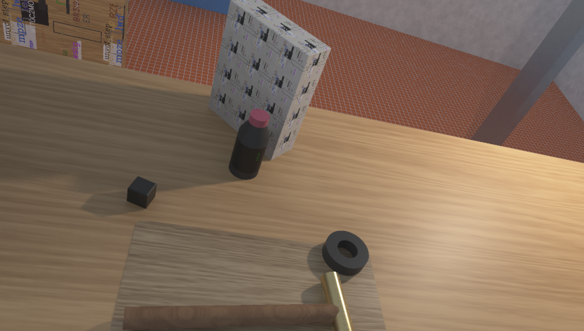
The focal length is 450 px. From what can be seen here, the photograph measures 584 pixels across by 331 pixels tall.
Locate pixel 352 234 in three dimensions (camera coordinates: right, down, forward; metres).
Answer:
(0.094, 0.106, 0.691)

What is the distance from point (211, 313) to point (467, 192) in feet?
1.937

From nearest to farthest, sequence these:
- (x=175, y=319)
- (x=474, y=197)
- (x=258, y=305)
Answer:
(x=175, y=319) < (x=258, y=305) < (x=474, y=197)

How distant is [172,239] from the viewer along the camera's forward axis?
611 millimetres

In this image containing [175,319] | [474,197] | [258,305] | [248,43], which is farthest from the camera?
[474,197]

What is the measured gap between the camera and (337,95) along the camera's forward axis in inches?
109.39

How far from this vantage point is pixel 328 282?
60.7 cm

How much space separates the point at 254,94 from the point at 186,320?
38.4 centimetres

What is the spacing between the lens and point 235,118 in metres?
0.805

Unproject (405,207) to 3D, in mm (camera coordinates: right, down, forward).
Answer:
(203, 76, 802)

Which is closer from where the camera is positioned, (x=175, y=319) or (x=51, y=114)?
(x=175, y=319)

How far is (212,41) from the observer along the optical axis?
110.30 inches

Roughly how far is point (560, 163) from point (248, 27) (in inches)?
33.38

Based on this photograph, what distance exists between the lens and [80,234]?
0.577 metres

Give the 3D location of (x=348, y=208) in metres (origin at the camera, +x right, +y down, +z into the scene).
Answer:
(0.095, 0.073, 0.758)

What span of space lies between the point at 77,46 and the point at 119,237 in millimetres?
1590

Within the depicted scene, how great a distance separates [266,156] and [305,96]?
0.131m

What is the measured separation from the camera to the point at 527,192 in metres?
0.957

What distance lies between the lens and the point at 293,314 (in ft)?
1.823

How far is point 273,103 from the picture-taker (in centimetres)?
73.1

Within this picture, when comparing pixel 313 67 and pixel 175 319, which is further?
pixel 313 67

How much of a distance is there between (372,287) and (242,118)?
1.182 feet
